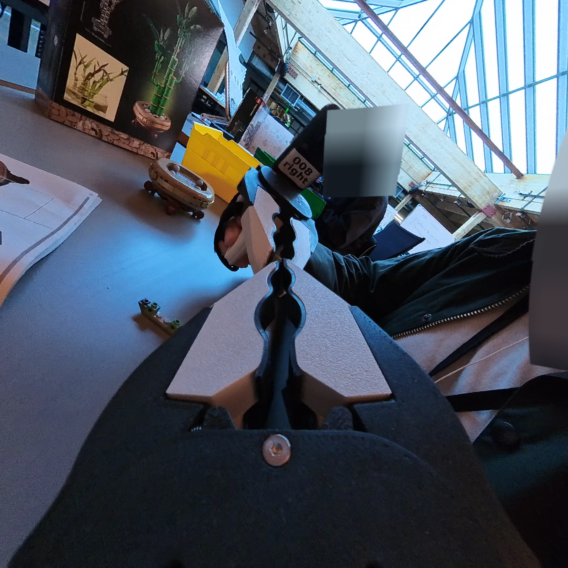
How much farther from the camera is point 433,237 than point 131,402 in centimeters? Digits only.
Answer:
337.6
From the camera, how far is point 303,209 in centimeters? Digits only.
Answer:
25.5
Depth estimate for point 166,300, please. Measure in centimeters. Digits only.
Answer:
23.5
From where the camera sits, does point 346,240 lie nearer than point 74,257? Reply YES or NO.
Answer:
NO.
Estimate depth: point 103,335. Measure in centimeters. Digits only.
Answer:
17.3
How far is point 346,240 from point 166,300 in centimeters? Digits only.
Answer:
98.7
